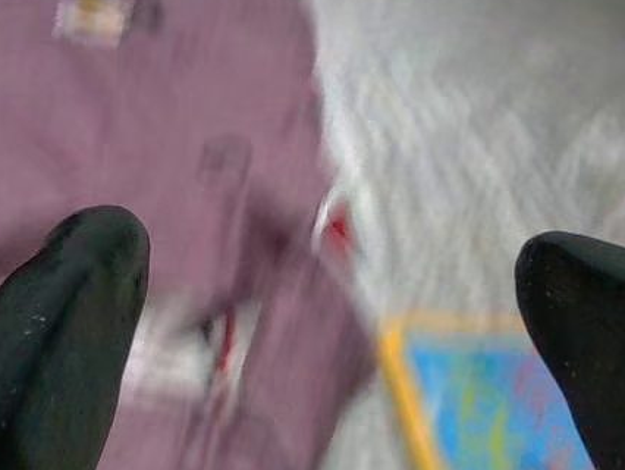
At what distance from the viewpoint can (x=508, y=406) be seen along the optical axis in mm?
389

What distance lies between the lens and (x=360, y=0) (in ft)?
3.435

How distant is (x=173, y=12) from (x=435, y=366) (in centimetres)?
56.6

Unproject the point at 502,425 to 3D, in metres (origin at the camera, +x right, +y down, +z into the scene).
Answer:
(0.118, 0.118, 0.374)

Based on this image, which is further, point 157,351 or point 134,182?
point 134,182

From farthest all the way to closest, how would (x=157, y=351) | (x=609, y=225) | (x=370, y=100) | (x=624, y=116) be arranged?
(x=624, y=116), (x=370, y=100), (x=609, y=225), (x=157, y=351)

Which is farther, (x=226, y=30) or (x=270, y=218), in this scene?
(x=226, y=30)

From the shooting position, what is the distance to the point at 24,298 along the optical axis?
0.069 meters

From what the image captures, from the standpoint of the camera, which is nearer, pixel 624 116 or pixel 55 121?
pixel 55 121

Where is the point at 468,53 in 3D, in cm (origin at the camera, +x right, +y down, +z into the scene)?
(25.0, -29.2, 94.6)

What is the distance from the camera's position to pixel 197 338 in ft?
1.091

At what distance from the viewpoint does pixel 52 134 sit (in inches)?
18.44

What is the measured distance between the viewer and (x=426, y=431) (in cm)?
35.9

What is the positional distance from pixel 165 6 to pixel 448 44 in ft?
1.527

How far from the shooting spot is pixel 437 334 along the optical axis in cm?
42.8

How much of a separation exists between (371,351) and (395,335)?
3.2 cm

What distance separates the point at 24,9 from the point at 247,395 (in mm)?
576

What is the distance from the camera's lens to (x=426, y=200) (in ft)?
1.882

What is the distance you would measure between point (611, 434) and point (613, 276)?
21 mm

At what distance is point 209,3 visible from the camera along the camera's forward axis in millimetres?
789

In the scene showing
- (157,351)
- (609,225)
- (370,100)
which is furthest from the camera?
(370,100)

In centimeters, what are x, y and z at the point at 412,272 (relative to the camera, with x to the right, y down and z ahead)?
(8.1, 3.0, 48.4)

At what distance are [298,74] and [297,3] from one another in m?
0.258
